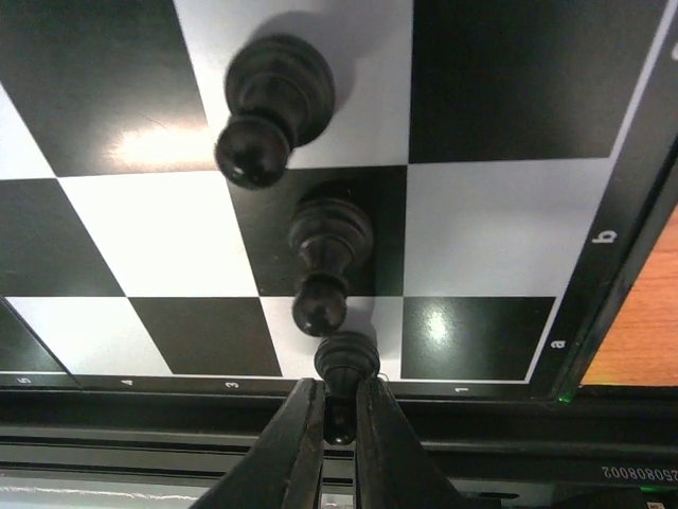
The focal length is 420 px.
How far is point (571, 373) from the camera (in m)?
0.103
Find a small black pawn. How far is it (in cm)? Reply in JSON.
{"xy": [279, 80], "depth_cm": 5.3}
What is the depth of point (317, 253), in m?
0.067
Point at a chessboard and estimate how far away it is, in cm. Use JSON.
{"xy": [500, 135], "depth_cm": 6.4}
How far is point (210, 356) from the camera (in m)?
0.109
